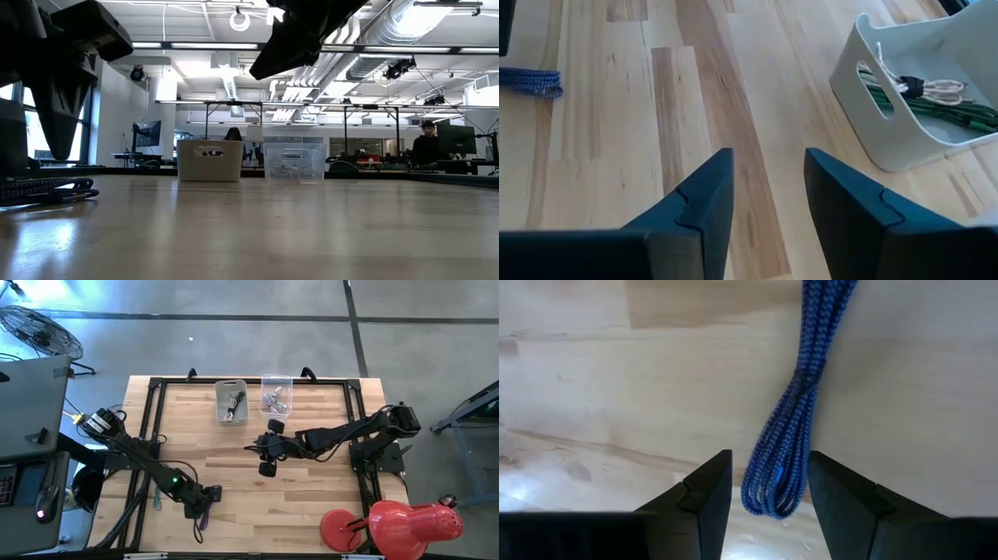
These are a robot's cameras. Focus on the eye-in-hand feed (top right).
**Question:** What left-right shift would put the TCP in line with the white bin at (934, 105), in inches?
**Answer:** Laterally, the white bin at (934, 105) lies away from the gripper tips by 7.4 in right.

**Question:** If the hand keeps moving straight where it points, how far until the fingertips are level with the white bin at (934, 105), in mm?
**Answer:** Ignoring sideways offset, the white bin at (934, 105) is ahead of the fingertips along the gripper's pointing direction by 213 mm.

